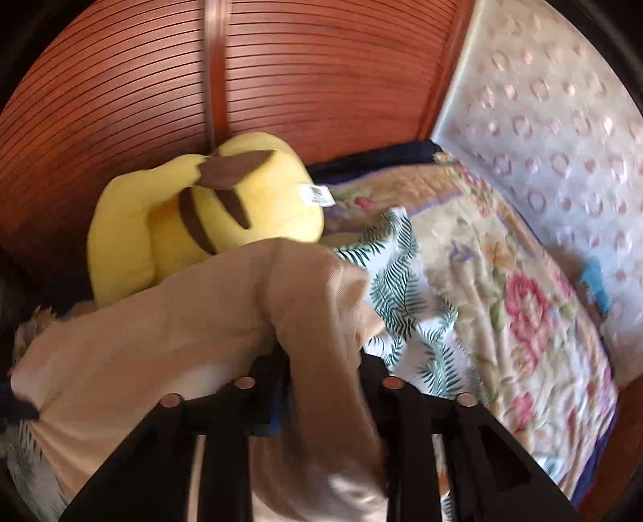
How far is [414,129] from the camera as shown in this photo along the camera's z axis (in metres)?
0.653

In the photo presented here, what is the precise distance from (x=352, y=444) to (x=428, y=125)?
886mm

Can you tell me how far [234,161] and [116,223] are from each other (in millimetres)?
142

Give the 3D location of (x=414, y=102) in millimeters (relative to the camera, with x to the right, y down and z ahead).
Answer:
(278, -503, 562)

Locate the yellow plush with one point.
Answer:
(209, 217)

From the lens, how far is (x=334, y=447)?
0.070 metres

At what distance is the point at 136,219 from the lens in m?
0.197

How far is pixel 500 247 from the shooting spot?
21.73 inches

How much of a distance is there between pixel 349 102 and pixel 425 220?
33.2cm

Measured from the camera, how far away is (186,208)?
0.223 metres

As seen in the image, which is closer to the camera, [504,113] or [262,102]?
[262,102]

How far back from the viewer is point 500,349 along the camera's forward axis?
0.373 meters

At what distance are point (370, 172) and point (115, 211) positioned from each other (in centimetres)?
53.2

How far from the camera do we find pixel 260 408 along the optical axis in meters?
0.073

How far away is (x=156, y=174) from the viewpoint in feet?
0.656

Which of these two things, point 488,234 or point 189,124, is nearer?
point 189,124

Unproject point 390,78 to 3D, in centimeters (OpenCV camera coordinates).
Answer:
(17.6, -49.2, 46.2)

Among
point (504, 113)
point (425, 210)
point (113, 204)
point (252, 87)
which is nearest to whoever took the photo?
point (113, 204)
